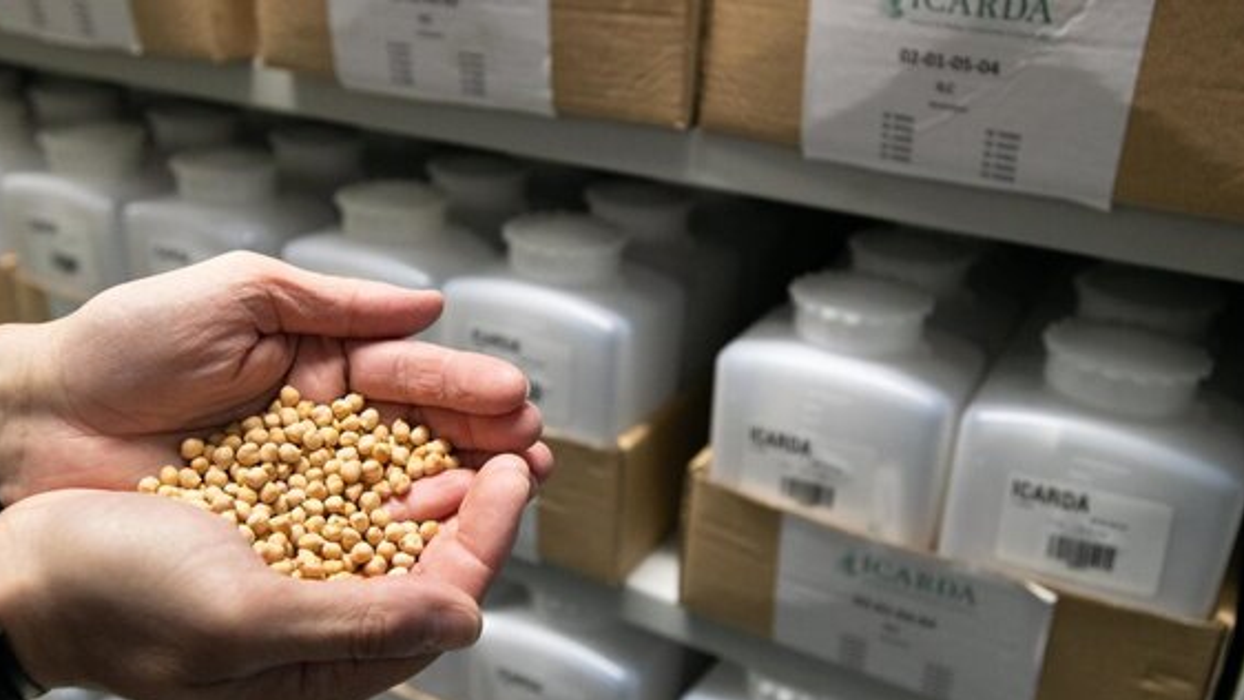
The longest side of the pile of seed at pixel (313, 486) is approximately 11 cm.
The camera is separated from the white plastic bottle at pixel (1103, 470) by 50 cm.
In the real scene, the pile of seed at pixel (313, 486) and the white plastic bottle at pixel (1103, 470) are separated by 26 cm, point to point.
